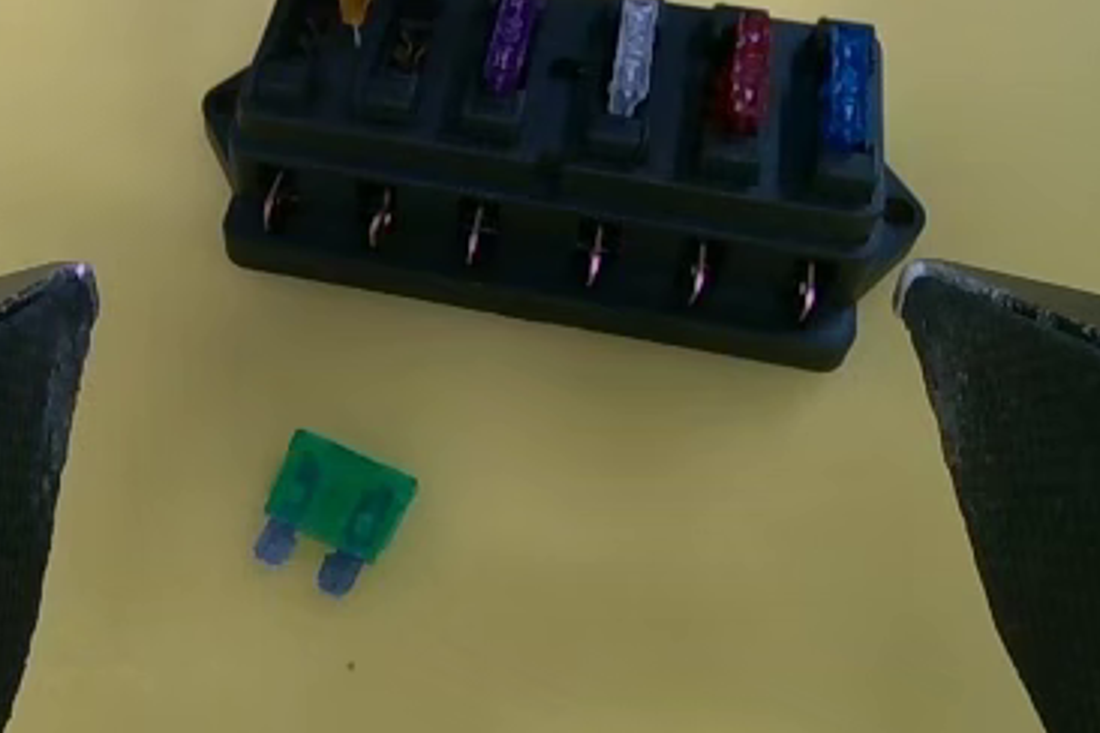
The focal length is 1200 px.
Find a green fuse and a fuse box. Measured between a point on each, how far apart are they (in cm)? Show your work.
Green fuse: pixel (335, 494), depth ~ 16.6 cm
Fuse box: pixel (620, 163), depth ~ 17.0 cm
Difference across the image ~ 6.1 cm
Depth difference = 17.0 - 16.6 = 0.4 cm
Total distance = sqrt(difference across the image**2 + depth difference**2) = sqrt(6.1**2 + 0.4**2) = 6.1 cm
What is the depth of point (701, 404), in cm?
18.1
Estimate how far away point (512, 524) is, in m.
0.168
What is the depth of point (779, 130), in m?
0.176
